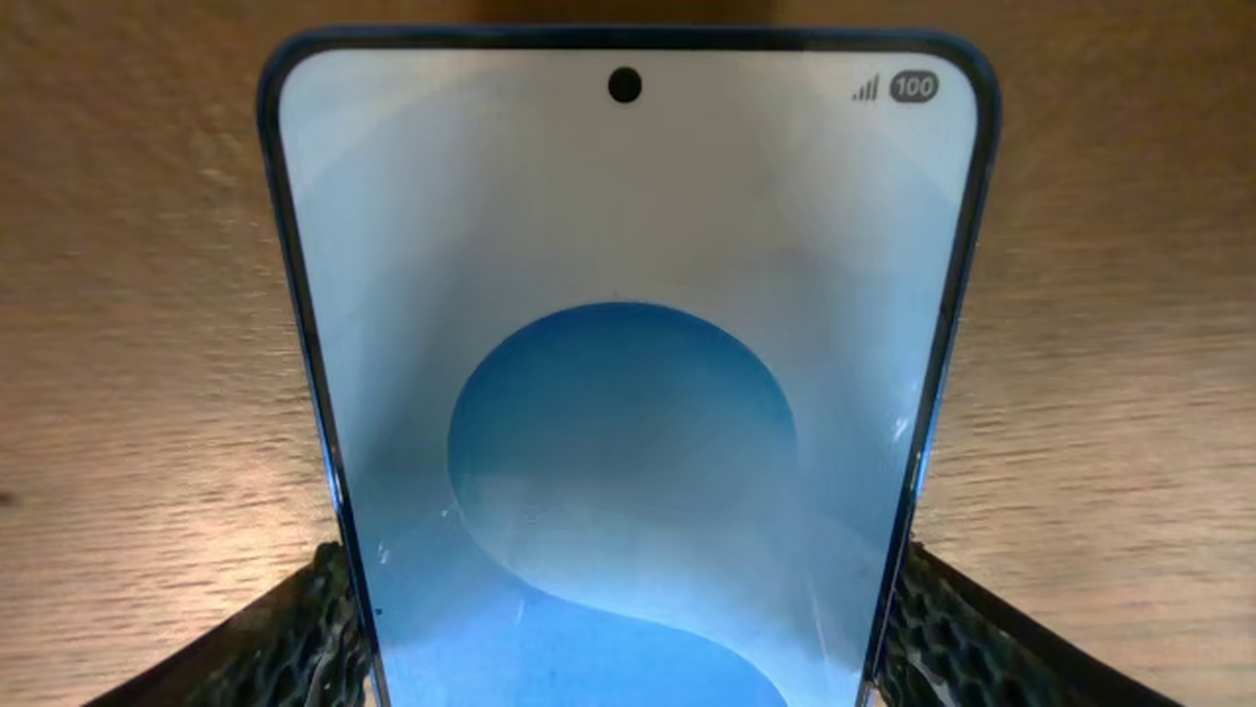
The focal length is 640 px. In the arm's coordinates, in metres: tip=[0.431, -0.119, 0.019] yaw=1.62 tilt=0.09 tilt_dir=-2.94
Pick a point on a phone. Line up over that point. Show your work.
Phone: pixel (630, 224)
Spot straight below the gripper: (623, 580)
Error right in the image: about 0.001 m
Error up in the image: about 0.054 m
Image right, in the arm's axes = (cos(yaw), sin(yaw)) = (cos(1.62), sin(1.62)) = (-0.049, 0.999)
Image up, in the arm's axes = (-sin(yaw), cos(yaw)) = (-0.999, -0.049)
Move = error right * image right + error up * image up = 0.001 * (-0.049, 0.999) + 0.054 * (-0.999, -0.049) = (-0.054, -0.002) m
Target = tip + move = (0.431, -0.119) + (-0.054, -0.002) = (0.377, -0.121) m
Length of the move = sqrt((-0.054)^2 + (-0.002)^2) = 0.054 m
Lined up before moving (within 0.02 m)? 0.054 >= 0.02, so no
